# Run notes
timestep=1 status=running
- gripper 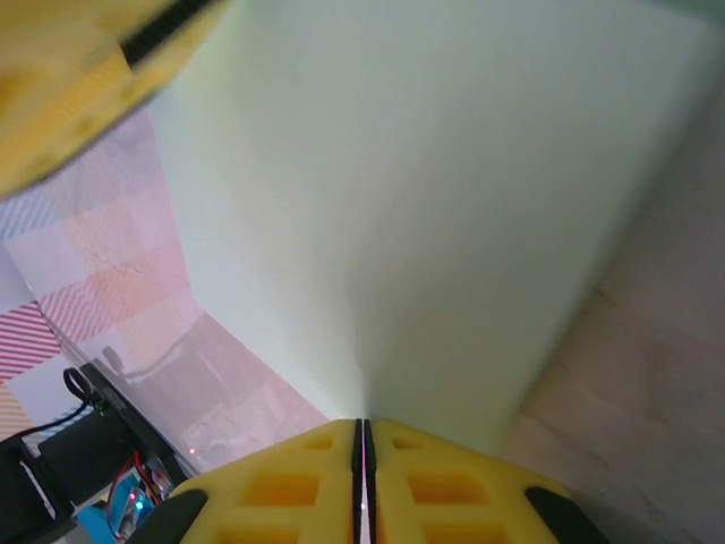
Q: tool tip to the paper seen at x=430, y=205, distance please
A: Around 5.7 cm to the paper seen at x=430, y=205.
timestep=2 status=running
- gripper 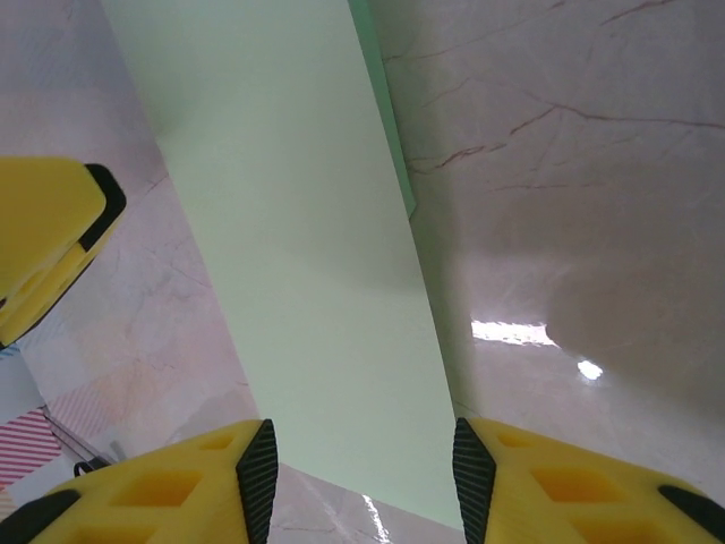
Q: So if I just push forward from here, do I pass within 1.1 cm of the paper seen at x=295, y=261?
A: no
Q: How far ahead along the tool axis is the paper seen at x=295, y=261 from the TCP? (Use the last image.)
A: 6.5 cm ahead.
